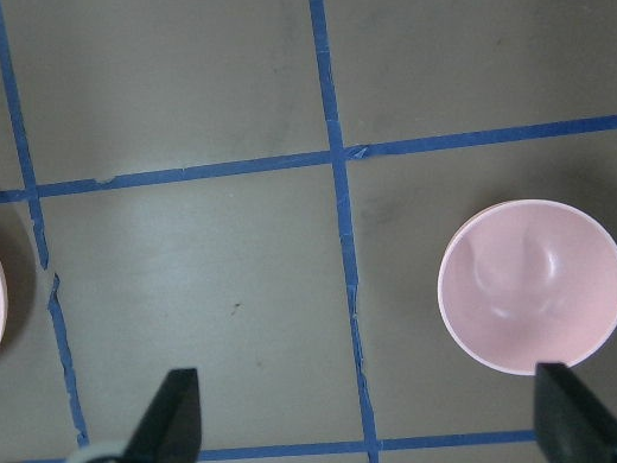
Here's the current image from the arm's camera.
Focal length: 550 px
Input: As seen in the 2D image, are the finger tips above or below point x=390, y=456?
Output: above
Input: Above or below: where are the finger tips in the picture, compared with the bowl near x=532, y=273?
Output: below
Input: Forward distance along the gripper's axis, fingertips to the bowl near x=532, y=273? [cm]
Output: around 24.3 centimetres
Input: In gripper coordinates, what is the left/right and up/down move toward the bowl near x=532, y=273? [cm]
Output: right 13.9 centimetres and down 3.6 centimetres
